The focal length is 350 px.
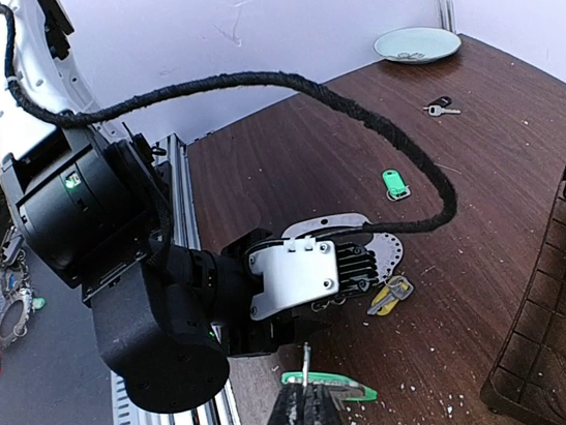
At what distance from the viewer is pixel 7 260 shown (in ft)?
2.101

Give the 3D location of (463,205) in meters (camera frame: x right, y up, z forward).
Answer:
(0.217, 0.009, 0.387)

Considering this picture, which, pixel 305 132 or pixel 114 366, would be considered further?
pixel 305 132

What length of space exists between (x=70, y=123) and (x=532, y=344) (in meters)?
0.398

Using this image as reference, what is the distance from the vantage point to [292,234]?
0.446 metres

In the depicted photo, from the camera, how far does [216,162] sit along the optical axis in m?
0.620

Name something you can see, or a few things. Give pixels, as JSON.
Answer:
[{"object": "light green-headed key", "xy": [343, 387]}]

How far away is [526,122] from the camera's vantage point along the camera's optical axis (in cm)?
44.2

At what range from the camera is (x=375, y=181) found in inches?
18.20

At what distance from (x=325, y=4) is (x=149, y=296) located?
72.0 cm

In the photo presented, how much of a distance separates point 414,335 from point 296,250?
0.533ft

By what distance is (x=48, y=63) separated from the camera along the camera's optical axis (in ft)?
0.617

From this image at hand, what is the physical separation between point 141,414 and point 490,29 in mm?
926

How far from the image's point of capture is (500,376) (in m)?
0.248

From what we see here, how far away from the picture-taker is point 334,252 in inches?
9.09

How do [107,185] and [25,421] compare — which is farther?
[25,421]

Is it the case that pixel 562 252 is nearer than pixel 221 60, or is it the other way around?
pixel 562 252

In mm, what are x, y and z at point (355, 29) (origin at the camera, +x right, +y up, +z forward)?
(162, 418, 717)
